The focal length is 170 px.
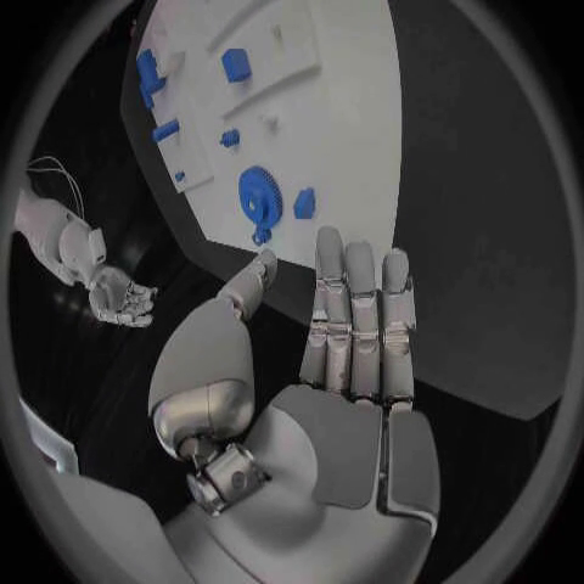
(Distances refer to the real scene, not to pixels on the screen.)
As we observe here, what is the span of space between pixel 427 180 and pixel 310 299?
0.205 m

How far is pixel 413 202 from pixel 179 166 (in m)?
0.330

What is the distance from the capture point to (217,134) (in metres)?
0.150

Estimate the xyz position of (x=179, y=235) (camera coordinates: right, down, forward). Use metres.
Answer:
(-0.413, -0.167, 0.502)

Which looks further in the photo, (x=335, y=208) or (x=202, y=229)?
(x=202, y=229)

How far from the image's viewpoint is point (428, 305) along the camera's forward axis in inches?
5.76

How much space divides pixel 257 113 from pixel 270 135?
2.3 centimetres

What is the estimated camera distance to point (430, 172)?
0.084 m

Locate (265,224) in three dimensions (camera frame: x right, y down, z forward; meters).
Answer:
(-0.034, -0.066, 0.191)

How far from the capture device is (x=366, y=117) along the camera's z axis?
0.083 metres

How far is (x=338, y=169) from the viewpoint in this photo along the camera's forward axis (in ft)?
0.392

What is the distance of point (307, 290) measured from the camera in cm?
25.4

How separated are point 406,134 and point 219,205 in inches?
10.28

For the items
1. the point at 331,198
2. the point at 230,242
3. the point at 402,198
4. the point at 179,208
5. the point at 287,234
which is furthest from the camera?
the point at 179,208

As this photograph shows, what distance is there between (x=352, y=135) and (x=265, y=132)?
8.1cm

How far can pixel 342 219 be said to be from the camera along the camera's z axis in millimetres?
147

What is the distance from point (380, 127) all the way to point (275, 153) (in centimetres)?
9.6

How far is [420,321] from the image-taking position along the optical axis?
0.165 meters

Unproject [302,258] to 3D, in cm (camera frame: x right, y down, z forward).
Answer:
(1.0, -3.6, 21.3)

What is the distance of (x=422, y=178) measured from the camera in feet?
0.296

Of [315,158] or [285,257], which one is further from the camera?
[285,257]

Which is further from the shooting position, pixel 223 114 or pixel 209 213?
pixel 209 213

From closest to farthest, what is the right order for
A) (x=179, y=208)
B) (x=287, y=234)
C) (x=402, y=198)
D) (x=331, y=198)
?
(x=402, y=198)
(x=331, y=198)
(x=287, y=234)
(x=179, y=208)
